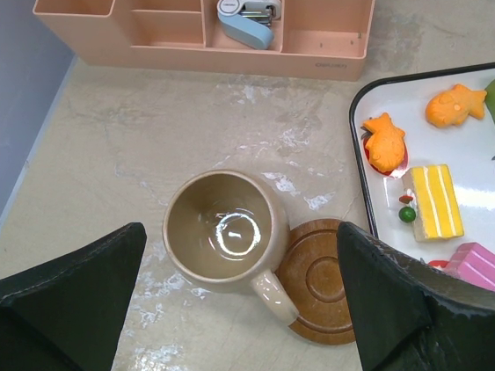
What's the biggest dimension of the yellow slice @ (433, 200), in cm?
6.5cm

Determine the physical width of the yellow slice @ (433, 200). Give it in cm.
3.6cm

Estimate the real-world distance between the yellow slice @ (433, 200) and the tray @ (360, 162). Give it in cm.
7.2cm

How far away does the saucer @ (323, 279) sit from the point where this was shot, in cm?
31.2cm

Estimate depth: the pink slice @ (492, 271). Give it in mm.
274mm

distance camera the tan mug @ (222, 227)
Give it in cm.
33.0cm

